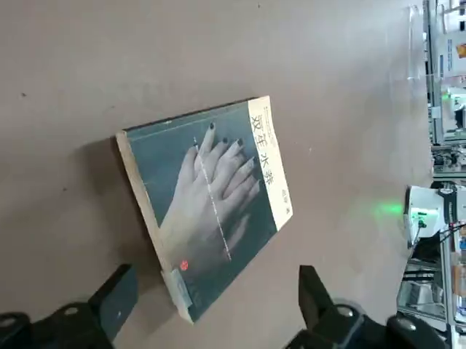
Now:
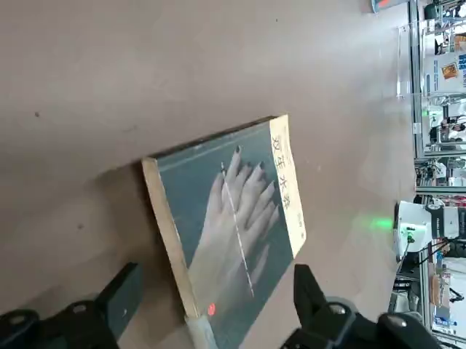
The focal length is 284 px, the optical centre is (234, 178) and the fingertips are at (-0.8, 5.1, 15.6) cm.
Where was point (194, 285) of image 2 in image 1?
[164, 242]
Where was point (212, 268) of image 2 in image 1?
[184, 229]
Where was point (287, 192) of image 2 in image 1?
[269, 168]
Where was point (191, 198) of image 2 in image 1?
[162, 166]
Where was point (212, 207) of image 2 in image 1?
[184, 176]
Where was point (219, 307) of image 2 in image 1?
[193, 265]
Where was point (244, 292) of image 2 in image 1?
[220, 255]
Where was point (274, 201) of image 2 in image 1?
[254, 176]
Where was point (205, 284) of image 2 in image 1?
[177, 243]
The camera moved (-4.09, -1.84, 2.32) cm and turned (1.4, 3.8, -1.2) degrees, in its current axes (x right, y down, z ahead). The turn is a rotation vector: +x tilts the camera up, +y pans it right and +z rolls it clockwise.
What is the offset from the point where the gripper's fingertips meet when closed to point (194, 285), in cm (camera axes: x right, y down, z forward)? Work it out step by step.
Same point in image 1: (164, 242)
Lens distortion: small
Without the rotation = (164, 242) rotated by (-1.4, -3.8, 1.2) degrees = (142, 249)
Disparity in x = 142 - 194 = -52 px
Pixels from centre = 142 - 234 = -92 px
Depth = (focal length * move right - pixels from centre * move ahead) / disparity = (284 * (-4.09) - (-92) * 2.32) / (-52) = (-1161.56 - (-213.44)) / (-52) = -948.12 / (-52) = 18.2 cm
Right of the camera = (x - centre x) * depth / focal length = (194 - 234) * 18.2 / 284 = -2.6 cm
Down from the camera = (y - centre y) * depth / focal length = (285 - 178) * 18.2 / 284 = 6.9 cm
From the fingertips = (right, down, depth) - fingertips = (-2.6, 6.9, 18.2) - (-0.8, 5.1, 15.6) = (-1.8, 1.8, 2.6) cm
Between the fingers? no
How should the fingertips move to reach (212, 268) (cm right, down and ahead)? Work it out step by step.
Same point in image 1: (184, 229)
Lens distortion: small
Without the rotation = (184, 229) rotated by (-1.4, -3.8, 1.2) degrees = (163, 236)
Disparity in x = 163 - 212 = -49 px
Pixels from centre = 163 - 234 = -71 px
Depth = (focal length * move right - pixels from centre * move ahead) / disparity = (284 * (-4.09) - (-71) * 2.32) / (-49) = (-1161.56 - (-164.72)) / (-49) = -996.84 / (-49) = 20.3 cm
Right of the camera = (x - centre x) * depth / focal length = (212 - 234) * 20.3 / 284 = -1.6 cm
Down from the camera = (y - centre y) * depth / focal length = (268 - 178) * 20.3 / 284 = 6.4 cm
From the fingertips = (right, down, depth) - fingertips = (-1.6, 6.4, 20.3) - (-0.8, 5.1, 15.6) = (-0.8, 1.3, 4.7) cm
Between the fingers? no
